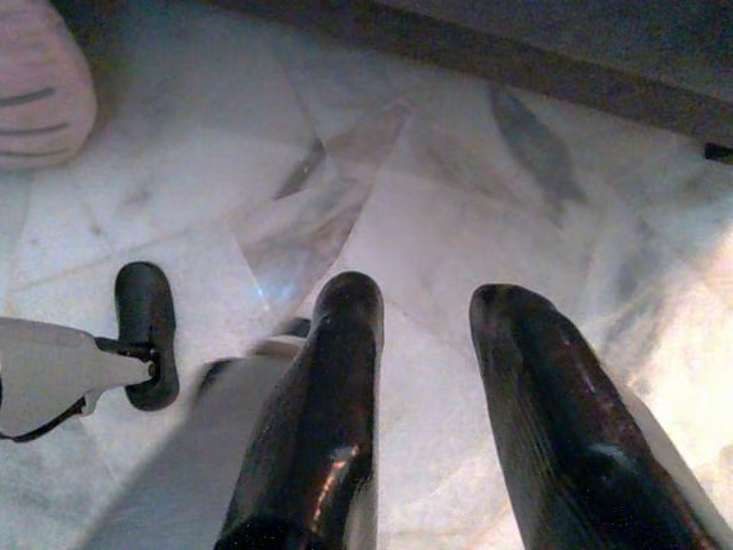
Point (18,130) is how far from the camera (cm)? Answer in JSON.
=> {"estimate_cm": 49}
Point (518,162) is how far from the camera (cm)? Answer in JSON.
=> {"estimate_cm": 66}
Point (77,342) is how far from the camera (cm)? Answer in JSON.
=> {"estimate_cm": 41}
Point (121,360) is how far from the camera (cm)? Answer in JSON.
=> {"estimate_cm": 48}
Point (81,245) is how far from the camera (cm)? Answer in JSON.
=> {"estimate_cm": 61}
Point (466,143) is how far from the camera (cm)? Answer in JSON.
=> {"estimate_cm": 66}
